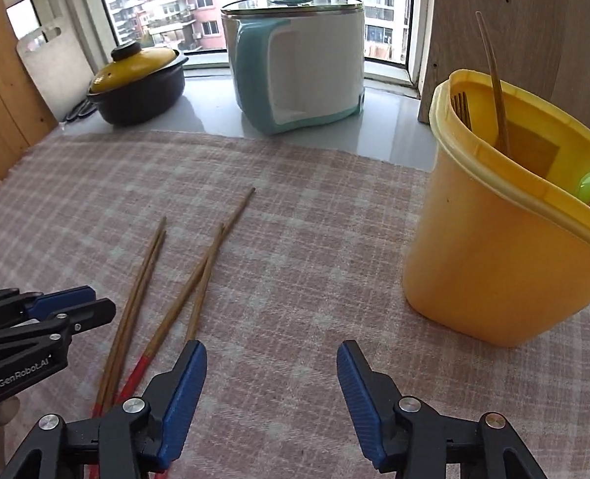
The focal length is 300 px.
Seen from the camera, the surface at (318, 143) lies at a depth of 33 centimetres.
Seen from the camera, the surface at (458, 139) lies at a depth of 10 centimetres.
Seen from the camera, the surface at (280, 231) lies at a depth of 25 centimetres.
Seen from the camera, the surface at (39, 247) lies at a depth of 26 centimetres.
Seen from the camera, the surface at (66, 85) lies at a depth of 45 centimetres.
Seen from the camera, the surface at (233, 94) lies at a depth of 43 centimetres.
